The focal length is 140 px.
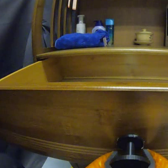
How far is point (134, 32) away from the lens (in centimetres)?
64.1

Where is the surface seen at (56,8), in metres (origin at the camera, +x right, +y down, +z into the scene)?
(-0.145, -0.350, 0.482)

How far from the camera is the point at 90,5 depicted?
2.160 feet

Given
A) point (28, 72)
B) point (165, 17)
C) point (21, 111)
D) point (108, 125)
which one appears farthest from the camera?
point (165, 17)

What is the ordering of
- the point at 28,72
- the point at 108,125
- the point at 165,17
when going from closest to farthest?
1. the point at 108,125
2. the point at 28,72
3. the point at 165,17

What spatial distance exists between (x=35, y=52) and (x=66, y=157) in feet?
1.19

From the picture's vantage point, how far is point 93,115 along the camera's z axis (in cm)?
14.0

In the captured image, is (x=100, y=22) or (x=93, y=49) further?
(x=100, y=22)

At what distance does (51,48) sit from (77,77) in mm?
163

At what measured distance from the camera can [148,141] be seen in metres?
0.13

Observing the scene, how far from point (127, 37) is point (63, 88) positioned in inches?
25.18

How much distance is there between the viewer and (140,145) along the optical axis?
12.6cm

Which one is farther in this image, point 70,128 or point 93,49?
point 93,49

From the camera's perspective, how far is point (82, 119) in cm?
14.7

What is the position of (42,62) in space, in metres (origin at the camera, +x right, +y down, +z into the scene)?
(-0.127, -0.073, 0.401)

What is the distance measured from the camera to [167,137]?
12.3 cm

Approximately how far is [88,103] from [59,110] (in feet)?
0.12

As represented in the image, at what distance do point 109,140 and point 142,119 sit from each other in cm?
5.2

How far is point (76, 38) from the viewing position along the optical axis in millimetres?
483

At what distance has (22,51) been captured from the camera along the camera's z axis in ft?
2.76

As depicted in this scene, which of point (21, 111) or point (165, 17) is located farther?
point (165, 17)

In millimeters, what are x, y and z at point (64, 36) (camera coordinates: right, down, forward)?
(-87, -210, 509)

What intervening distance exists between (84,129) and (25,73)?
24.8cm
